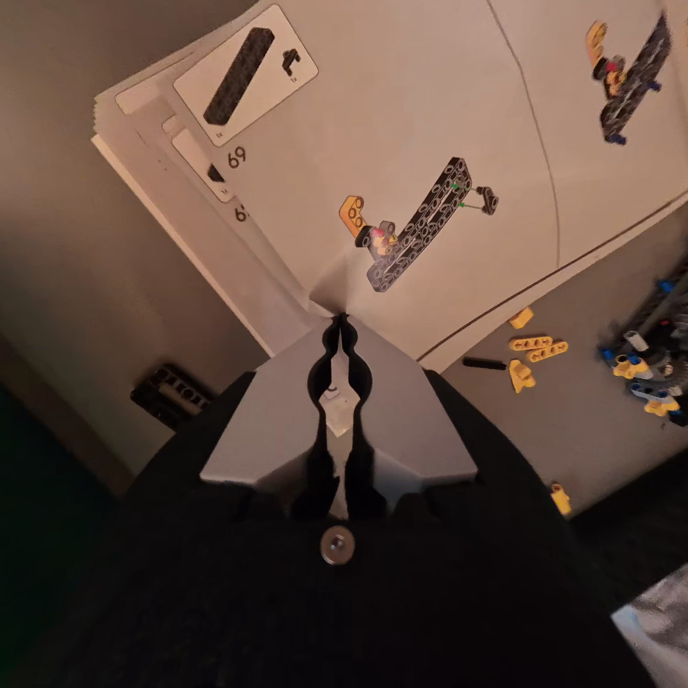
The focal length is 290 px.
the thin instruction-booklet page at (372,130) camera distance ... 141 mm
the instruction booklet at (372,93) depth (from camera) ... 138 mm
3D dist the instruction booklet at (372,93) to point (551,429) ... 250 mm
